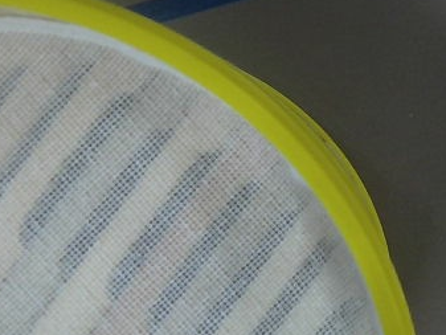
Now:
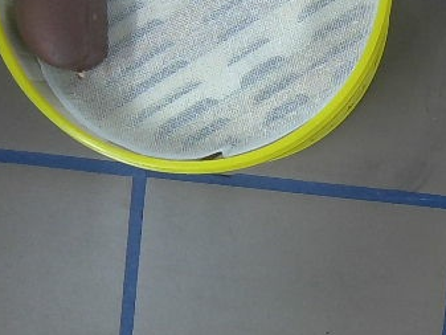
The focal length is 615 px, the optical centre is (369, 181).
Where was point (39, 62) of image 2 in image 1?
out of view
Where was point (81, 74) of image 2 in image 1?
out of view
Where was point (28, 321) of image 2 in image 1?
out of view
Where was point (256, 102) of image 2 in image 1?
out of view
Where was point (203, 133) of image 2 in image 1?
out of view
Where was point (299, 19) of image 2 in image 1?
out of view
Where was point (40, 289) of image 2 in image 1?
out of view
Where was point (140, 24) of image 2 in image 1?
out of view
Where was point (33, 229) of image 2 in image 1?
out of view
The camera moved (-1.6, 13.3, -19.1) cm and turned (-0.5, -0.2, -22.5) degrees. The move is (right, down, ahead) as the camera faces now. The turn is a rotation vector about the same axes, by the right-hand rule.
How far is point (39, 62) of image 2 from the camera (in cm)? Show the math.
In image 1: out of view, so can't triangulate
Estimated depth ≈ 35.7 cm
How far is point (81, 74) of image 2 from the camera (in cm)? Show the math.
In image 1: out of view, so can't triangulate
Estimated depth ≈ 36.4 cm
